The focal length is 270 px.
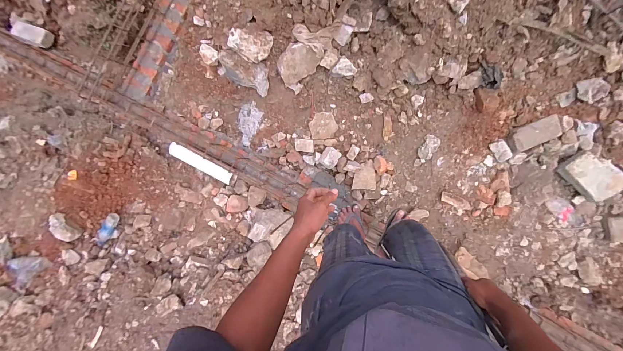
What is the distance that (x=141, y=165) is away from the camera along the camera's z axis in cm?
144.3

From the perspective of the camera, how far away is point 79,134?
1.407m

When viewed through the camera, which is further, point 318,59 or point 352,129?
point 352,129

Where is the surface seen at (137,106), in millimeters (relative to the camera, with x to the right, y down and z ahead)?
(-917, -363, 1443)

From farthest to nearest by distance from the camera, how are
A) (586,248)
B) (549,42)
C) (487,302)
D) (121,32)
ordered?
(121,32), (586,248), (549,42), (487,302)

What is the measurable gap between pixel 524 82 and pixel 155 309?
1.850m

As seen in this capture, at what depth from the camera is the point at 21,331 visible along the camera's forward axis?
1277 millimetres

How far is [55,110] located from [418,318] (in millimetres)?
1837

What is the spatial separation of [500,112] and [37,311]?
89.69 inches

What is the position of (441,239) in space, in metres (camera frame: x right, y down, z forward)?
(0.677, 0.332, 1.431)

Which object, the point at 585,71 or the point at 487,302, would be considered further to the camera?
the point at 585,71

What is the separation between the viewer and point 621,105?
1.147 metres

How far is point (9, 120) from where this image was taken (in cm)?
131.2

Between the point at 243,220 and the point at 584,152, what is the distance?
159.4 centimetres

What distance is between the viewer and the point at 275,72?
1.342m

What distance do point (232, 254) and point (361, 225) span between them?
681 millimetres

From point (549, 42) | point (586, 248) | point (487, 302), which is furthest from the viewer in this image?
point (586, 248)

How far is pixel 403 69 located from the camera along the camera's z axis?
1193mm

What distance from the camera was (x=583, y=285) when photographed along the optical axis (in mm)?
1252

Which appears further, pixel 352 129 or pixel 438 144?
pixel 352 129

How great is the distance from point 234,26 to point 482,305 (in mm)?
1283

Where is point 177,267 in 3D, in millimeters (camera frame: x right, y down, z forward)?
(-654, 451, 1340)

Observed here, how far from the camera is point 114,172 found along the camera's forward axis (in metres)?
1.395
